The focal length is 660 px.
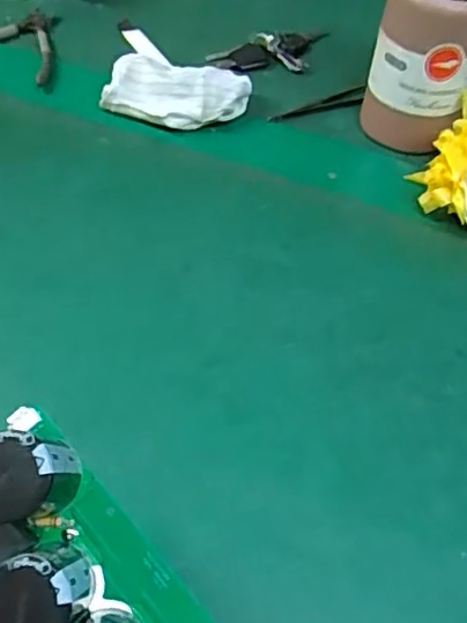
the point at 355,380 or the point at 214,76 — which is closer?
the point at 355,380

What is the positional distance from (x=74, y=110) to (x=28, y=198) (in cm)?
12.3

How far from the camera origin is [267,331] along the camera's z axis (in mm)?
458

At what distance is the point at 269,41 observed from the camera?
69.0 centimetres

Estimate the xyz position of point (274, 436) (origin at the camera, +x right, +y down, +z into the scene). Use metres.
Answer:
(0.026, 0.078, 0.409)

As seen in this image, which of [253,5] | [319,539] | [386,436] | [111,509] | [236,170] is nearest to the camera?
[111,509]

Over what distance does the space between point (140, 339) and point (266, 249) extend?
0.403ft

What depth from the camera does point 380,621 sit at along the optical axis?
33.5 centimetres

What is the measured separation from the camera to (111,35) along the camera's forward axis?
2.317 feet

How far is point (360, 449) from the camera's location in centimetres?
40.7

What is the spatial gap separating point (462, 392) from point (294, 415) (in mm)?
115

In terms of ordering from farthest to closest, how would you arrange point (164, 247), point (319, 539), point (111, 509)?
1. point (164, 247)
2. point (319, 539)
3. point (111, 509)

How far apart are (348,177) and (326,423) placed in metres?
0.251

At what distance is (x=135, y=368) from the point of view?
0.437 meters

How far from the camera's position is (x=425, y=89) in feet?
1.833

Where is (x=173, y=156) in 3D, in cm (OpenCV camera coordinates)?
(-5.1, -13.2, 57.2)

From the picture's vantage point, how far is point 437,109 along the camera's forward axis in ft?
1.878

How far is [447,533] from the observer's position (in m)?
0.370

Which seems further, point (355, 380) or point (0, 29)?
point (0, 29)

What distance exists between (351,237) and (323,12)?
36.6 cm

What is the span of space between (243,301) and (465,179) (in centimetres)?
20.2

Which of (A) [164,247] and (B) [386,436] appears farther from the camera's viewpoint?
(A) [164,247]

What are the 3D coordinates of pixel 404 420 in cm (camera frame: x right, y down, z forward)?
(10.9, 7.0, 42.0)
